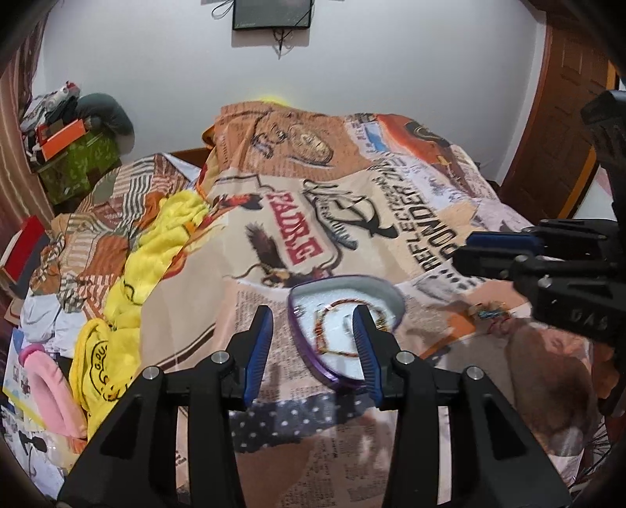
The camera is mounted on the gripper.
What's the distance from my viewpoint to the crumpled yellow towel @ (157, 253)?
around 316 mm
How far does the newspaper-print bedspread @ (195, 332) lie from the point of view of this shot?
around 197 mm
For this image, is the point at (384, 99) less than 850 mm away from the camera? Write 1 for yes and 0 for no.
0
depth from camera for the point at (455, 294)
around 200 mm
